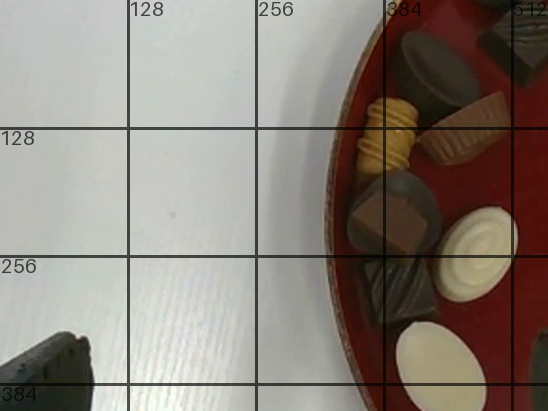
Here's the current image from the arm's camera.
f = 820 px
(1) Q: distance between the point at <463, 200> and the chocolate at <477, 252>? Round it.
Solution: That's roughly 1 inch.
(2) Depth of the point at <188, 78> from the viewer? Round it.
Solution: I'd estimate 13 inches.
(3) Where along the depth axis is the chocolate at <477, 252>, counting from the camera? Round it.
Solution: About 12 inches from the camera.
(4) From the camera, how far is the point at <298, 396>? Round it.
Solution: Looks like 12 inches.
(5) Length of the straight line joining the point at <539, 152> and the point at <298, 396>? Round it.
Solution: Best guess: 5 inches.
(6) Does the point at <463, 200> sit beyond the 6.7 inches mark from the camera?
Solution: Yes.
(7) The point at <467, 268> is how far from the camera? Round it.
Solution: 12 inches.
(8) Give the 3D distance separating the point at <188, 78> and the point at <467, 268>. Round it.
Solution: Approximately 5 inches.
